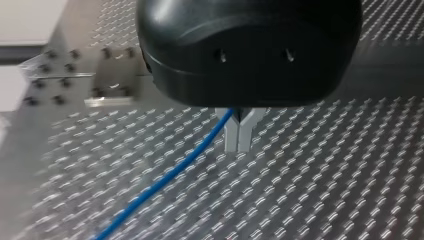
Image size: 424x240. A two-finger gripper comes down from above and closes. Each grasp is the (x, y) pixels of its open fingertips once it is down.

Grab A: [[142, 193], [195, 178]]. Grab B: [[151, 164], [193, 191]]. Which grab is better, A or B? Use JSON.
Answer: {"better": "B", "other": "slips"}

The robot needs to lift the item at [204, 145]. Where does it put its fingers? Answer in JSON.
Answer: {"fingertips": [[166, 155], [236, 141]]}

